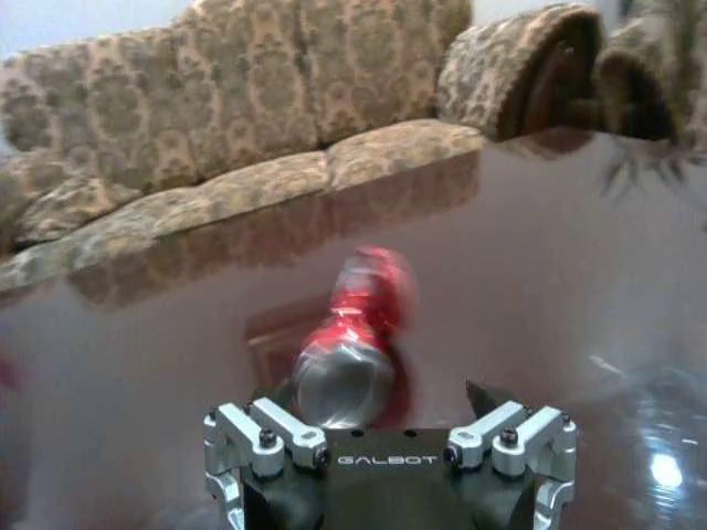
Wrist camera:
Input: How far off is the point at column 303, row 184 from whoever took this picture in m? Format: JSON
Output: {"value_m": 1.06}
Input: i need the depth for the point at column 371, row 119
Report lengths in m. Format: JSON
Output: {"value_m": 1.54}
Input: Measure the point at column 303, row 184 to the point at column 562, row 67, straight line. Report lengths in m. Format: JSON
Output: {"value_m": 0.81}
